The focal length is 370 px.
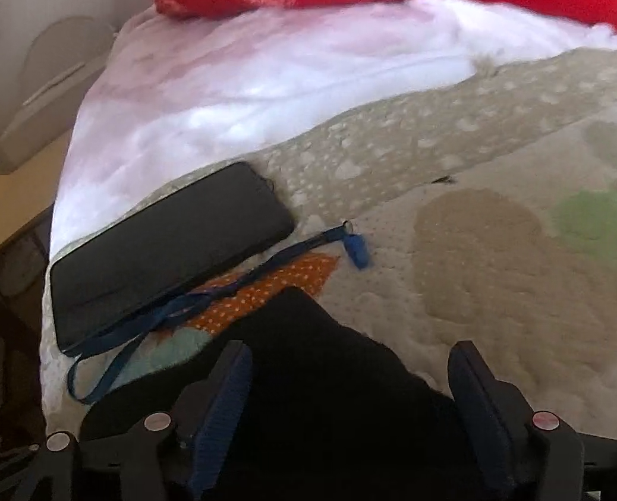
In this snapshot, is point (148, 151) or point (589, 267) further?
point (148, 151)

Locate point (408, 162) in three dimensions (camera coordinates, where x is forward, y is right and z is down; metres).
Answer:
(0.218, 0.062, -0.055)

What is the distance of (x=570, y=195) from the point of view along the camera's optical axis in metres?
0.174

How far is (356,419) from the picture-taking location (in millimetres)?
122

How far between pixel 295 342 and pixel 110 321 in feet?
0.358

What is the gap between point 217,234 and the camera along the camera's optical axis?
20.6 cm

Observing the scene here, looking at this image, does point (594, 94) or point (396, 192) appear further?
point (594, 94)

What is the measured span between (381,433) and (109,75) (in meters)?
0.618

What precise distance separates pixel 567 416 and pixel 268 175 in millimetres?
218

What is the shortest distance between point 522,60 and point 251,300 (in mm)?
337

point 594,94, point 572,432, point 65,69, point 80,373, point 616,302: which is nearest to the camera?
point 572,432

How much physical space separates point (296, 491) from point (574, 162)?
242mm

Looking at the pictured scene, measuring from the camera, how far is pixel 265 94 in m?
0.329

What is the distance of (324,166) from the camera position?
233mm

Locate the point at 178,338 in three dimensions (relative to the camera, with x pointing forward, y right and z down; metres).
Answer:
(0.171, -0.065, 0.043)

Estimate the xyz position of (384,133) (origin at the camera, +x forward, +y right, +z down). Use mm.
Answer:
(242, 52, -81)

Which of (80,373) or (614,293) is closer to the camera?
(614,293)

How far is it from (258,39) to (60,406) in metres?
0.516

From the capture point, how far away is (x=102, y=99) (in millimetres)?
402

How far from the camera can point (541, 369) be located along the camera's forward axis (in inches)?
4.81

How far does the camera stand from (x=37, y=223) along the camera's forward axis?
580 millimetres

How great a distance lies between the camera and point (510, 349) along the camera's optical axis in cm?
13.2

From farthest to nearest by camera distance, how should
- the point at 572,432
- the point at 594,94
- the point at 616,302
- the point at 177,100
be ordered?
the point at 177,100
the point at 594,94
the point at 616,302
the point at 572,432
